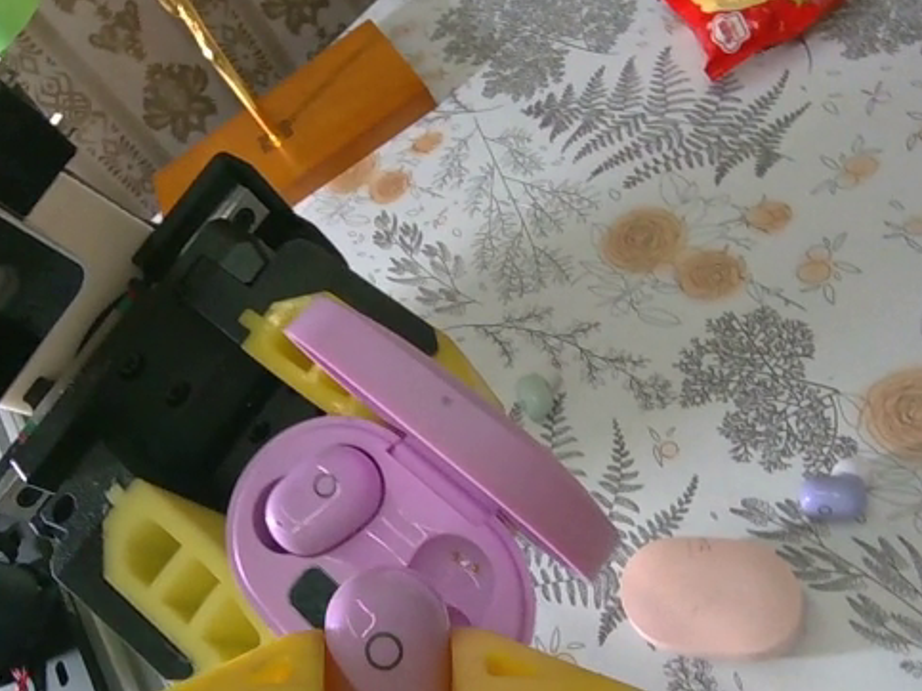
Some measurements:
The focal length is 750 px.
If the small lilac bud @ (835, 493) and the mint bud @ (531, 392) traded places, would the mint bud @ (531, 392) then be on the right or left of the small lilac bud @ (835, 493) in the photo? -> right
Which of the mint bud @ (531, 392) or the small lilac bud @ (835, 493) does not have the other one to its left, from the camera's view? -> the mint bud
